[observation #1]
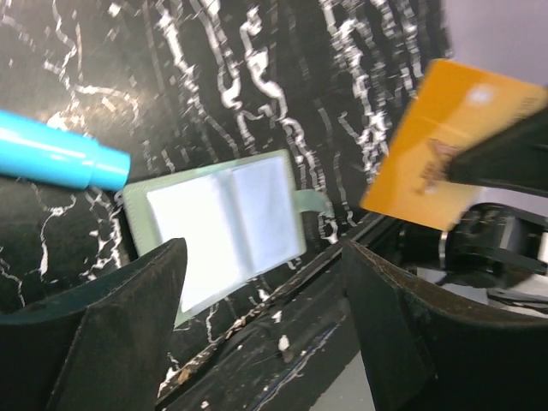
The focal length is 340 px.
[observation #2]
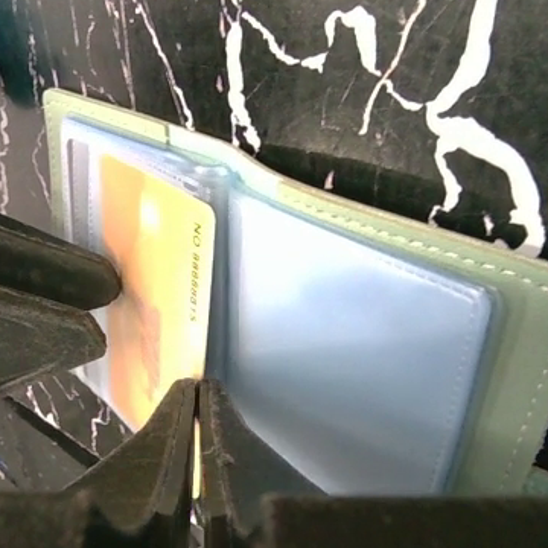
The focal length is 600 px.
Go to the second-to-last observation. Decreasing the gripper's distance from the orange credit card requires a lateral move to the right.
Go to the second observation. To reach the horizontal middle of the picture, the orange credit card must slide right.
